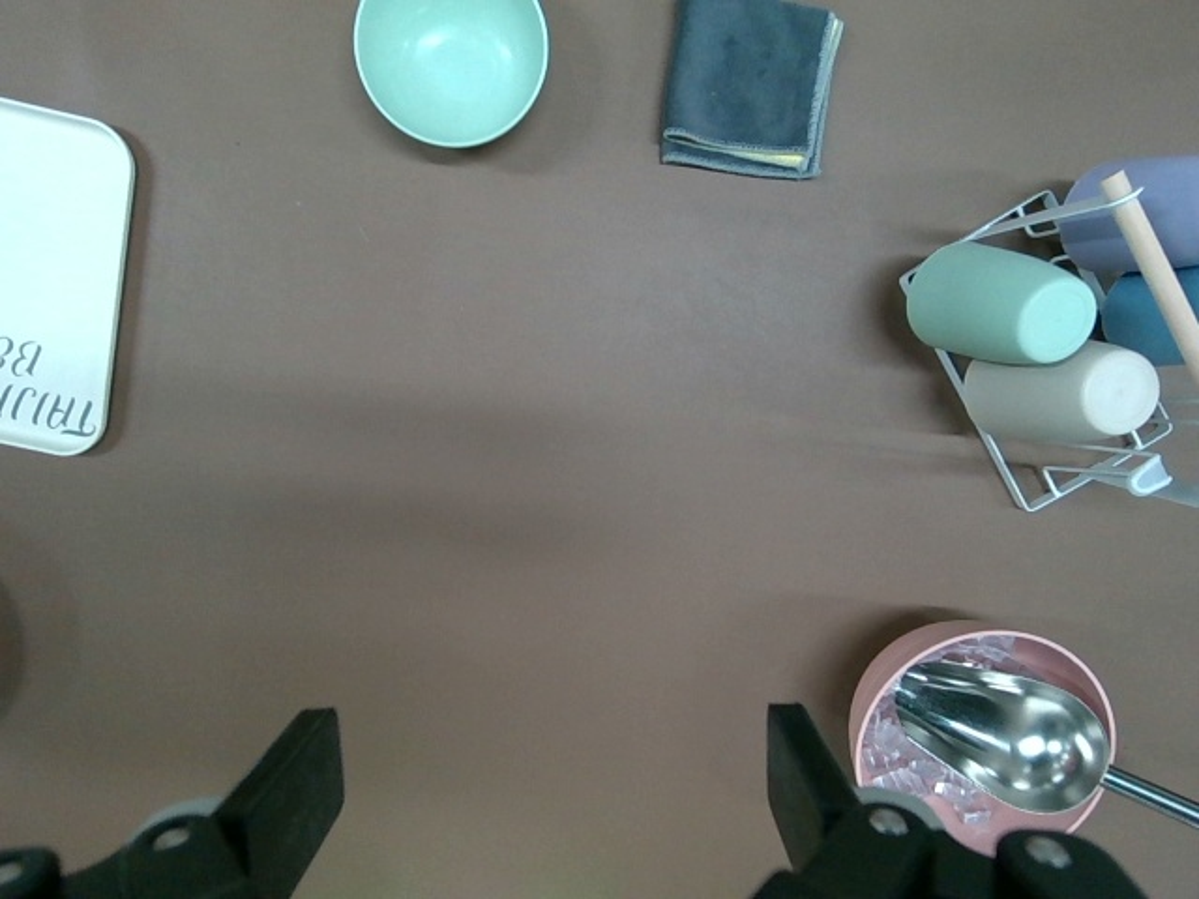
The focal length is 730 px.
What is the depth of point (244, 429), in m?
0.594
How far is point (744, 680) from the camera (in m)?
0.629
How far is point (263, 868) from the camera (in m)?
0.113
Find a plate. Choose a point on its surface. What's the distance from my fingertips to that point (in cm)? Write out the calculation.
Where the fingertips would meet: pixel (556, 716), depth ~ 16.4 cm
Plate: pixel (64, 163), depth ~ 55.7 cm
Ahead = object depth - fingertip depth = 55.7 - 16.4 = 39.3 cm
Right of the fingertips ~ -40.8 cm
Down from the fingertips ~ -28.4 cm
Straight-line distance = sqrt(ahead**2 + right**2 + down**2) = sqrt(39.3**2 + (-40.8)**2 + (-28.4)**2) = 63.4 cm
